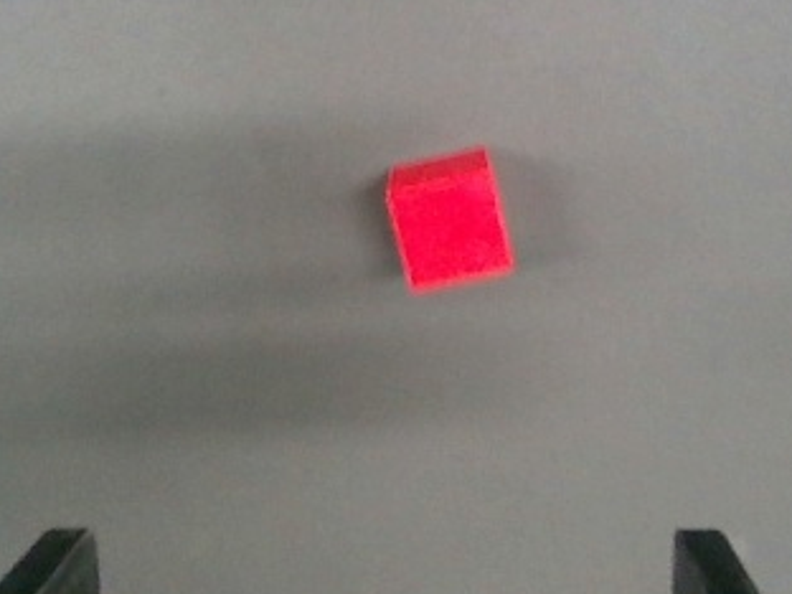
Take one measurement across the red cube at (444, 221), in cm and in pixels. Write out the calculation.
Physical size ≈ 3.5 cm
Endpoints: (394, 234), (500, 207)
Apparent size = √((500 − 394)² + (234 − 207)²) = 109 px
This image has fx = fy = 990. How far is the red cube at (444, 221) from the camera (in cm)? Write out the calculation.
Depth = focal length × physical size / apparent size = 990 × 3.5 / 109 = 31.8 cm
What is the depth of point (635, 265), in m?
0.350
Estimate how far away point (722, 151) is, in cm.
33.9
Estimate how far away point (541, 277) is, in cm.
35.1
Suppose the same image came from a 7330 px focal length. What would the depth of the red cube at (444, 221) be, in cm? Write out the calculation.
Depth = focal length × physical size / apparent size = 7330 × 3.5 / 109 = 235.4 cm
